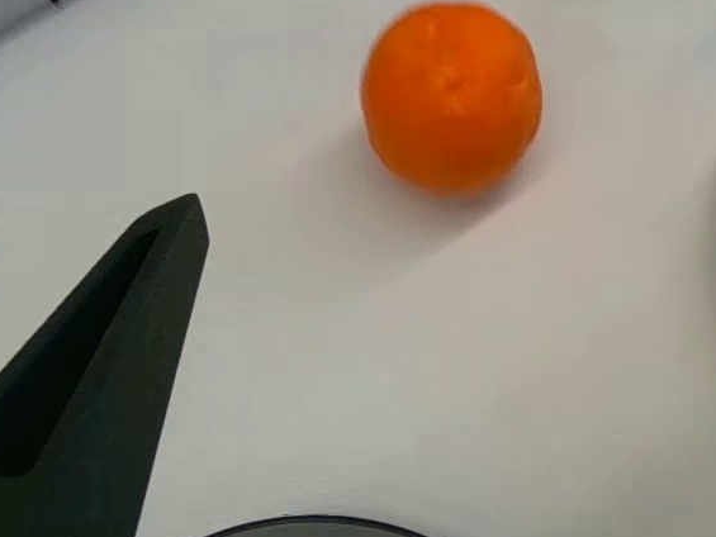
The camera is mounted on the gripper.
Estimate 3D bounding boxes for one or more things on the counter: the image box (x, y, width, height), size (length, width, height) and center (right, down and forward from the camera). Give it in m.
1. orange fruit: [361, 1, 181, 193], [0.066, 0.066, 0.074], [0.038, -0.060, 0.335] m

